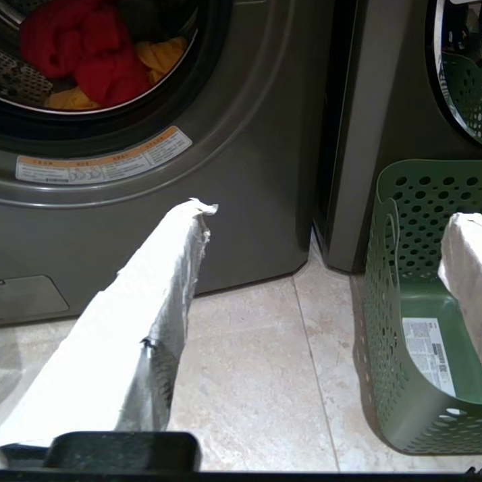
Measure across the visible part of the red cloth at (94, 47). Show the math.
Actual size ≈ 14.7 cm
Endpoints: (35, 67), (129, 36)
Size in pixels = sqrt((129 - 35)^2 + (67 - 36)^2) = 99 px
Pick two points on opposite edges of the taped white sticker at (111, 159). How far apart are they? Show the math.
Actual size ≈ 23.7 cm
Endpoints: (17, 178), (192, 143)
Size in pixels = sqrt((192 - 17)^2 + (178 - 143)^2) = 178 px
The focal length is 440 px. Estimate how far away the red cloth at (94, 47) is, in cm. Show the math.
Depth = focal length * actual size / size in pixels = 440 * 14.7 / 99 = 65.3 cm
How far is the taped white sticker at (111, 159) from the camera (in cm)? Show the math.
Depth = focal length * actual size / size in pixels = 440 * 23.7 / 178 = 58.6 cm
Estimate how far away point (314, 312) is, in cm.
84.9
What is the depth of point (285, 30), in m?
0.52
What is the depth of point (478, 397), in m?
0.73
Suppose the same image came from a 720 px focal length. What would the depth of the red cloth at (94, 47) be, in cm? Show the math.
Depth = focal length * actual size / size in pixels = 720 * 14.7 / 99 = 106.9 cm
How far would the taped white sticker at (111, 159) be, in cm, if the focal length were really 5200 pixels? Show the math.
Depth = focal length * actual size / size in pixels = 5200 * 23.7 / 178 = 692.4 cm
